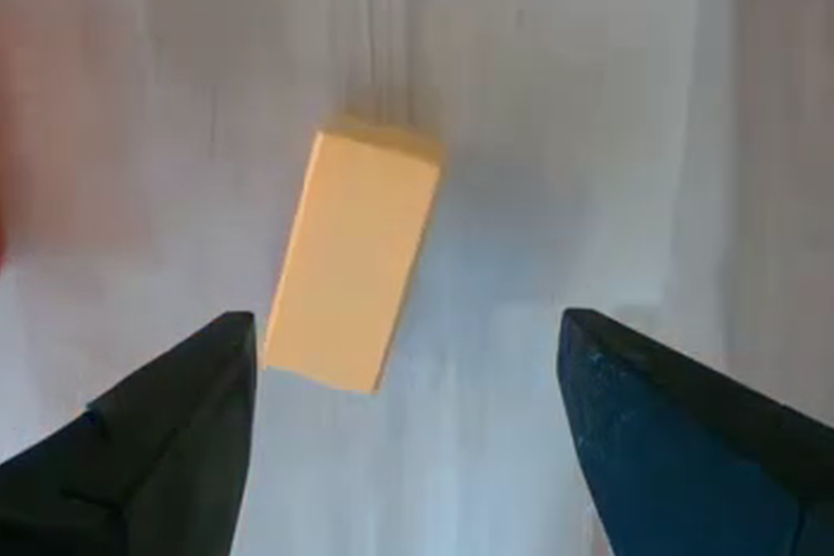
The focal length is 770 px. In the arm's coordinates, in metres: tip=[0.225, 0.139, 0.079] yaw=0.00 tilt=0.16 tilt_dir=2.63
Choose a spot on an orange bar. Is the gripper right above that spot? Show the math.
Orange bar: at (352, 257)
Where the gripper would land: (435, 221)
Error right in the image ≈ -0.019 m
Error up in the image ≈ -0.009 m
Image right, in the arm's axes = (cos(yaw), sin(yaw)) = (cos(0.00), sin(0.00)) = (1.000, 0.000)
Image up, in the arm's axes = (-sin(yaw), cos(yaw)) = (0.000, 1.000)
Move = error right * image right + error up * image up = -0.019 * (1.000, 0.000) + (-0.009) * (0.000, 1.000) = (-0.019, -0.009) m
Goal = tip + move = (0.225, 0.139) + (-0.019, -0.009) = (0.206, 0.130) m
Distance to move = sqrt((-0.019)^2 + (-0.009)^2) = 0.021 m
Lined up (within 0.02 m)? 0.021 >= 0.02, so no
